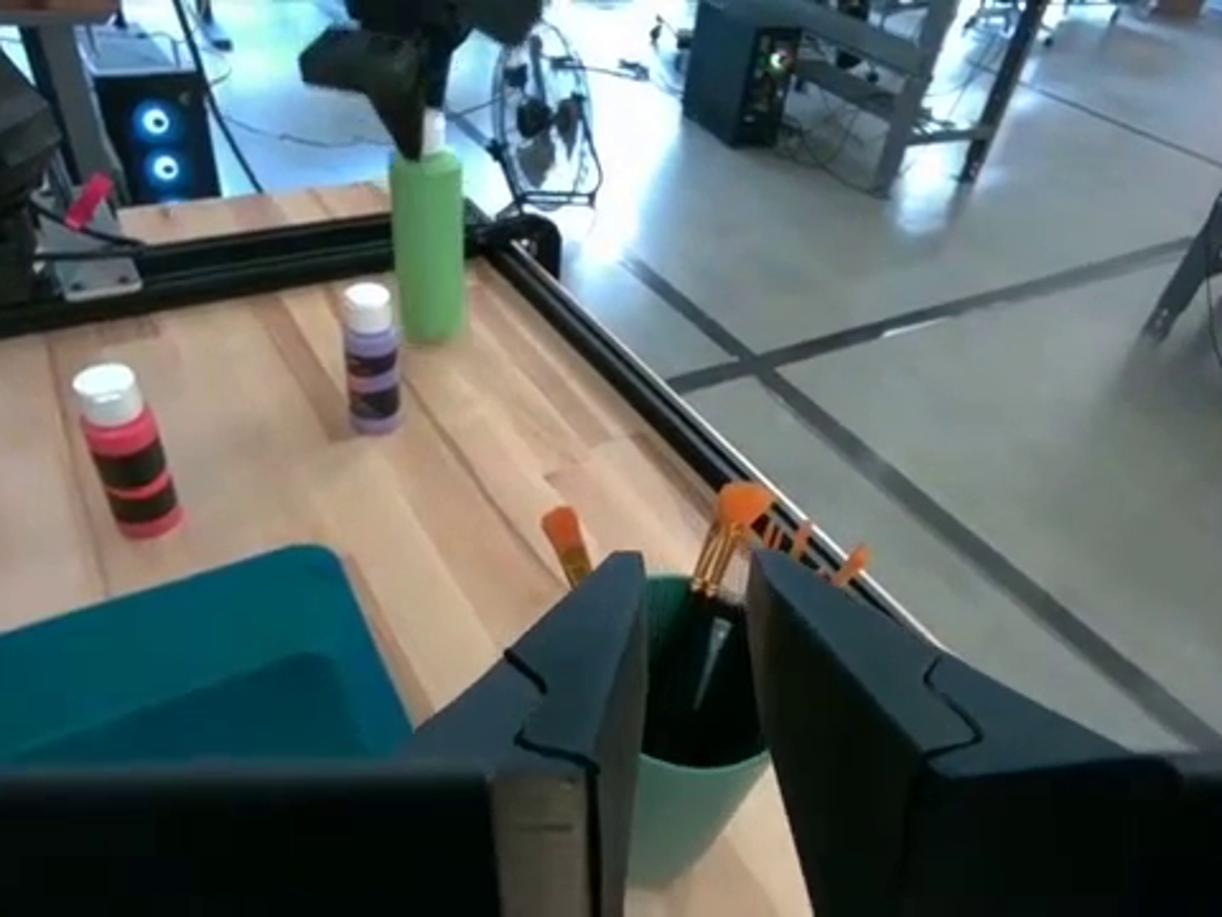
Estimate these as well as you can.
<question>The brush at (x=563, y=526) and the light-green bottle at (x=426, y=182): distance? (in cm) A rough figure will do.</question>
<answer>roughly 35 cm</answer>
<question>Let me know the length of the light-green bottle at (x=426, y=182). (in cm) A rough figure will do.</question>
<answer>roughly 15 cm</answer>
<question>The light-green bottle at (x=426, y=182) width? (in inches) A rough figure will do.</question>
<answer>roughly 2 in</answer>
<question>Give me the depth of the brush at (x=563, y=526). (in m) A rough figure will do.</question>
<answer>roughly 0.28 m</answer>
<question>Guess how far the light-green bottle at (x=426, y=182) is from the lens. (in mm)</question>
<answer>roughly 549 mm</answer>
